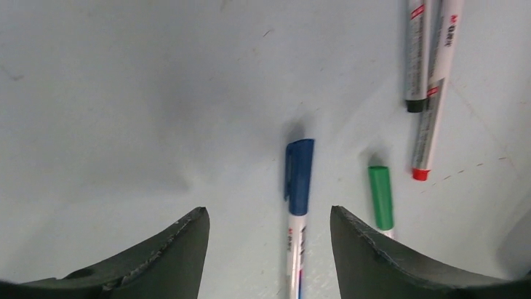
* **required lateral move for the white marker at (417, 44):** right
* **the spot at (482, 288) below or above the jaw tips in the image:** below
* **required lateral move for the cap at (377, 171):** right
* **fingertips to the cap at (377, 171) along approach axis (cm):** 4
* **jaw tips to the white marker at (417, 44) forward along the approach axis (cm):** 7
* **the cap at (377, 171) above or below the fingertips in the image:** above
